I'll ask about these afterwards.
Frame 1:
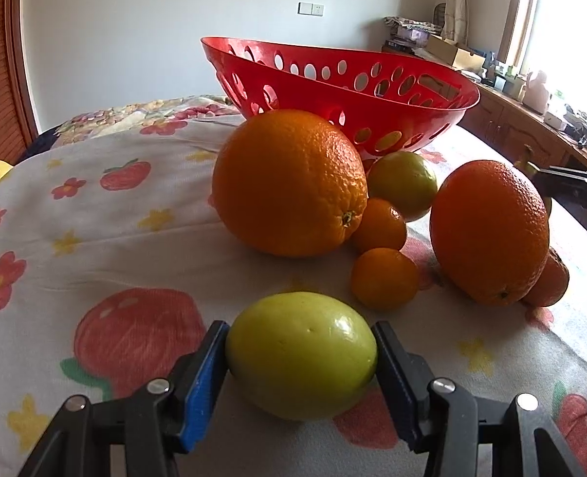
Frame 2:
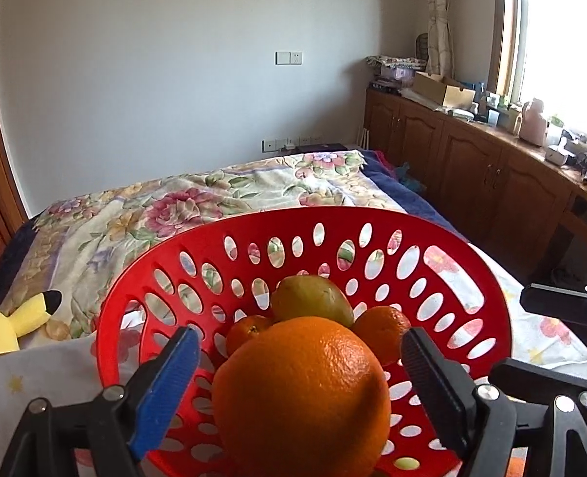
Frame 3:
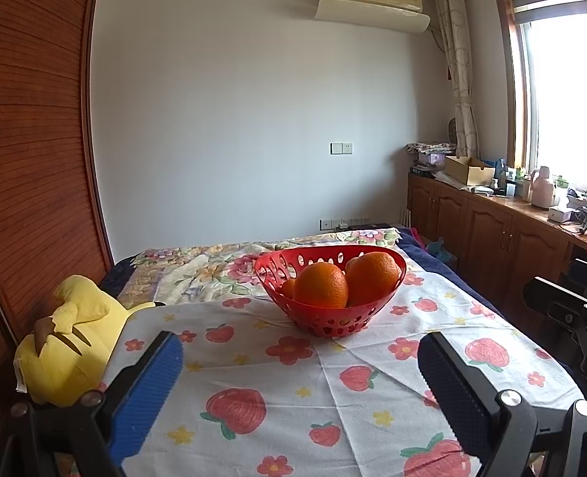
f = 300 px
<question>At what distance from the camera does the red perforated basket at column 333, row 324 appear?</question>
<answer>16.0 inches.</answer>
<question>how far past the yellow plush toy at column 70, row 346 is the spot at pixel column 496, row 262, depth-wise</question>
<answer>36.9 inches.</answer>
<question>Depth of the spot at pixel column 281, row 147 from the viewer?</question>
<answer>83.1 inches.</answer>
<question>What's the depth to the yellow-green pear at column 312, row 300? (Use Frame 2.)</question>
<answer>8.5 inches.</answer>
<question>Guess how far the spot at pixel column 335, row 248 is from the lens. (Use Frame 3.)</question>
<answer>22.9 inches.</answer>
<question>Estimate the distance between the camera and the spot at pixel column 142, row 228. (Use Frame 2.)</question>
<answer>33.8 inches.</answer>
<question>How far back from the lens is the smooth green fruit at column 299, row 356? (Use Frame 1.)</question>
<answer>3.3 inches.</answer>
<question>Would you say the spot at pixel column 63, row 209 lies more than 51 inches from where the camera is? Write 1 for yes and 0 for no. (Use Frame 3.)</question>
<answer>0</answer>
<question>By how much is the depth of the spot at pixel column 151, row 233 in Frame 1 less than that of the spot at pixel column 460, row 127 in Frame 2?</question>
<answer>42.1 inches.</answer>
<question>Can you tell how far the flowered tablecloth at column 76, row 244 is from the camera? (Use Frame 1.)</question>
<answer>6.5 inches.</answer>
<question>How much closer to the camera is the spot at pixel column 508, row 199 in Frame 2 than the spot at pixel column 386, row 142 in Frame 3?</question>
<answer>44.6 inches.</answer>
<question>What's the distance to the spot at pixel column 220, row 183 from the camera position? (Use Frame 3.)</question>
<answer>84.0 inches.</answer>
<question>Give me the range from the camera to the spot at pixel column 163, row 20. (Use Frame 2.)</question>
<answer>48.7 inches.</answer>
